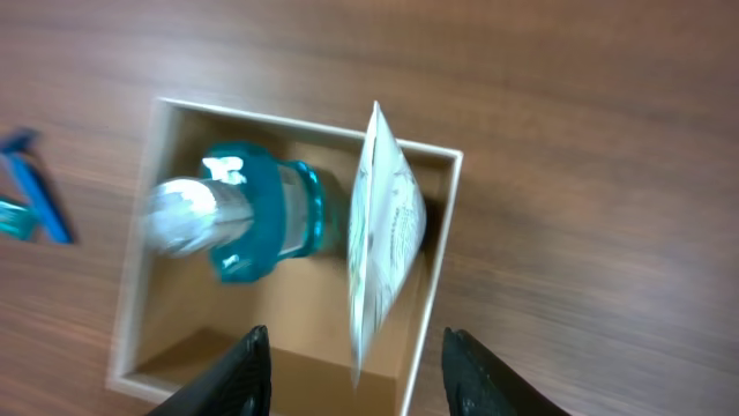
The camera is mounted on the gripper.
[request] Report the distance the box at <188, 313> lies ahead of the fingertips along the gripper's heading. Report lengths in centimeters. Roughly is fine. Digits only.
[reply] 17
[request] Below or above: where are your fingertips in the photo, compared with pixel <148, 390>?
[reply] above
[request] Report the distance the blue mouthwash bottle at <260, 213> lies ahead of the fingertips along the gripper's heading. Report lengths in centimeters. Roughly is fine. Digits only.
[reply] 10
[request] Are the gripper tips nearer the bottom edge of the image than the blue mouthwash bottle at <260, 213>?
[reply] yes
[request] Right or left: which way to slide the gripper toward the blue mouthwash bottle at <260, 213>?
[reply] left
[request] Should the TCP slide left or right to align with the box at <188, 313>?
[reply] left
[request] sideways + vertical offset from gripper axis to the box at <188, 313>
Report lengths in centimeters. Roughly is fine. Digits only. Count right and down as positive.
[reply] -15, 14
